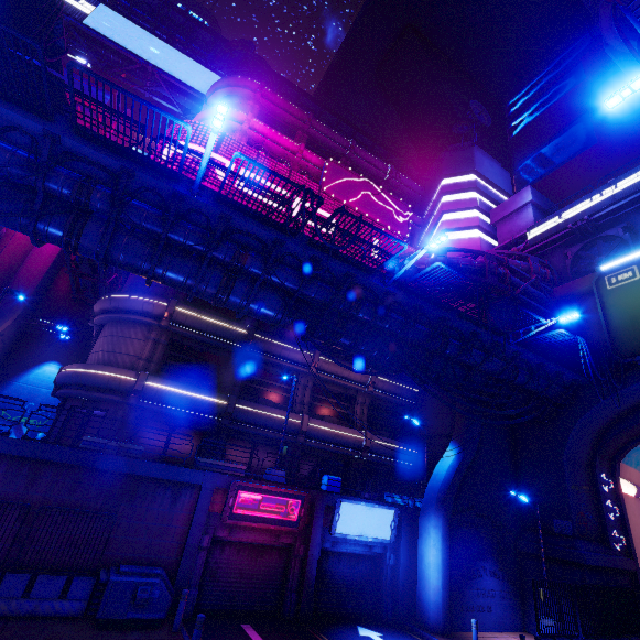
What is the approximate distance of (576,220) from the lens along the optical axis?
945 inches

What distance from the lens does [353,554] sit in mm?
17667

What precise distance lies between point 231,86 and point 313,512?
113 ft

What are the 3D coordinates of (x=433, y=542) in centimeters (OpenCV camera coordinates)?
(545, 1062, 1710)

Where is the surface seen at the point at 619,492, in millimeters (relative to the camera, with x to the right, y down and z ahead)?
(17530, 10066, 20472)

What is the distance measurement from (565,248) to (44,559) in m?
34.2

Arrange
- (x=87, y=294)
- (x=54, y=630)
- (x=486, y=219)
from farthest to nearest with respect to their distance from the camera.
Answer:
(x=486, y=219) → (x=87, y=294) → (x=54, y=630)

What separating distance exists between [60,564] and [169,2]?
47627 millimetres

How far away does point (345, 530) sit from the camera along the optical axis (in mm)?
16875

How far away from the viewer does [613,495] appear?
20471 mm

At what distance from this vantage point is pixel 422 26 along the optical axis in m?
50.8

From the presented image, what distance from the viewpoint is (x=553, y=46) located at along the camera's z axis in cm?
5017

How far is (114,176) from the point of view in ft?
36.2

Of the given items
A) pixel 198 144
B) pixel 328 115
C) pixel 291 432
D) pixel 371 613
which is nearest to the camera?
pixel 371 613

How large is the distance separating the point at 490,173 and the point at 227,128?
2737 cm

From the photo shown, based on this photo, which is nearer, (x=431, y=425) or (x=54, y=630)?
(x=54, y=630)

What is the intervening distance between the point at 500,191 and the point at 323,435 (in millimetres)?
32311

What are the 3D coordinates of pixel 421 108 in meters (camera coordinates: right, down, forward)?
(15.63, -32.69, 52.89)

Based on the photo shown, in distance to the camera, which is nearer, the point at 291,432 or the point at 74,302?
the point at 291,432

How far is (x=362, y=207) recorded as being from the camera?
31870 mm

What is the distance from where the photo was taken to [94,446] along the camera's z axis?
1389cm

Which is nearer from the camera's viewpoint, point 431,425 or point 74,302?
point 431,425

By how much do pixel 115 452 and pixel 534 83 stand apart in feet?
198
